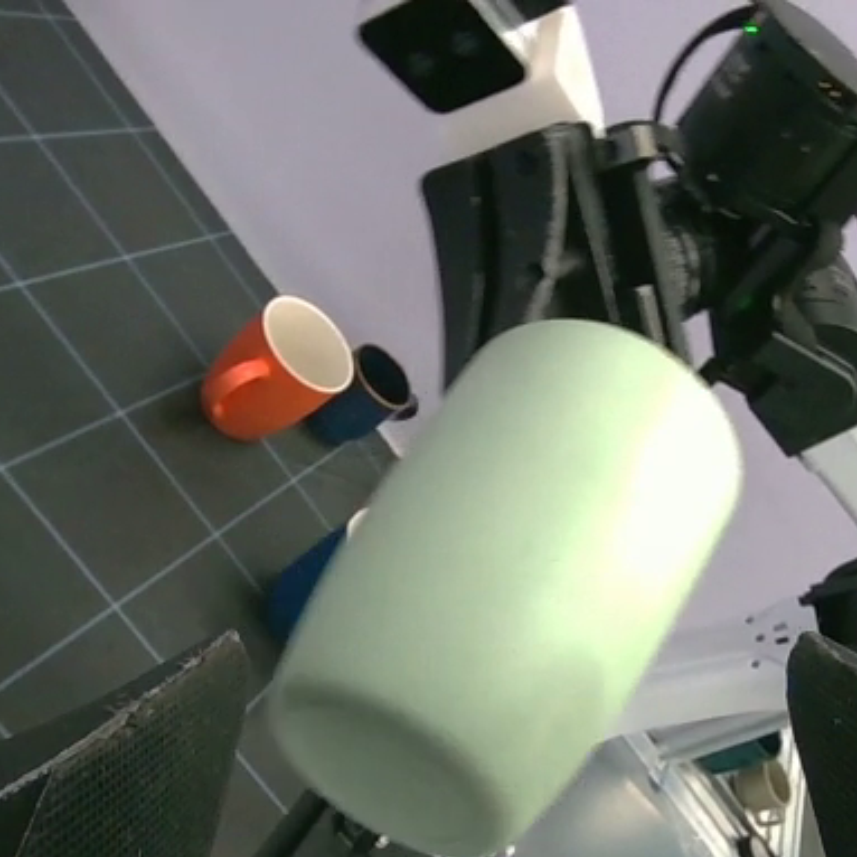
Query: If you stood in front of the camera looking at it, would the orange cup be on your right?
Result: yes
Query: If this photo were cut into a left photo and a right photo, which one, right or left, would the orange cup mostly be missing from?
Result: right
